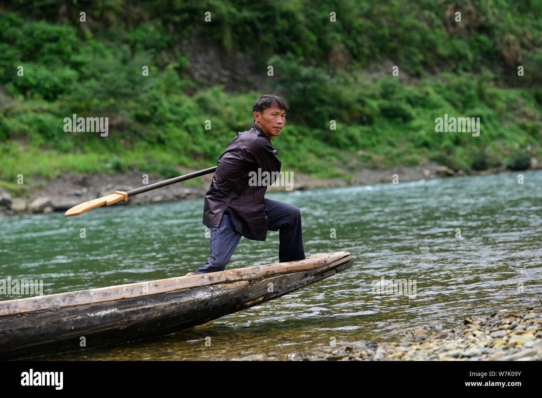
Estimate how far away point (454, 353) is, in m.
3.79
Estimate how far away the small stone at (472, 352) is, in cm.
374.2
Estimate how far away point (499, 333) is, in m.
4.12
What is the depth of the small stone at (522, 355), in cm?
355.3
